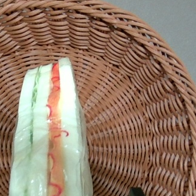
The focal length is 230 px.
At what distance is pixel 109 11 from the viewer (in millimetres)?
209

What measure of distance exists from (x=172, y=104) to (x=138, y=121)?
43 mm

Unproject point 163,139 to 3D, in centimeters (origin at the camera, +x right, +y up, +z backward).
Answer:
(6.9, -4.4, -25.0)

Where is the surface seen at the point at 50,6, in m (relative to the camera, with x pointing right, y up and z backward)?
(-0.041, 0.078, -0.204)

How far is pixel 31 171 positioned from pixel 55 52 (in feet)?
0.458

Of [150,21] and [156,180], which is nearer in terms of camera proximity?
[156,180]

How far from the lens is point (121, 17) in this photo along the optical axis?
0.690 ft

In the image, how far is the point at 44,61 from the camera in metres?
0.244

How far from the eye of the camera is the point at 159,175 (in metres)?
0.250

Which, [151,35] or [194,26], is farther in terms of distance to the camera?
[194,26]

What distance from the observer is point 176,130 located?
9.19 inches

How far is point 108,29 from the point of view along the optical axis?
8.61 inches

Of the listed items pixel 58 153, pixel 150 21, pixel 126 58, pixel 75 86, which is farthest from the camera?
pixel 150 21

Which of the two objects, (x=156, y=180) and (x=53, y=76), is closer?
(x=53, y=76)

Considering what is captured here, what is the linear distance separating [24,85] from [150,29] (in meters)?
0.121

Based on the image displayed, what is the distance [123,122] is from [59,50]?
10.3cm

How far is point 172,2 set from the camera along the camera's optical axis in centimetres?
27.5

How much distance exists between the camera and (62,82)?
7.88 inches

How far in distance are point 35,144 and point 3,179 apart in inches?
4.68

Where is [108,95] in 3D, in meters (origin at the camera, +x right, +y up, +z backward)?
(0.011, 0.002, -0.253)

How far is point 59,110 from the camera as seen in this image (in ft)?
0.588

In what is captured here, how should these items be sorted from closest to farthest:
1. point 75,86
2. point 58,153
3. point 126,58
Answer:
point 58,153, point 75,86, point 126,58

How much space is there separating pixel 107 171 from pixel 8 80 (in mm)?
145
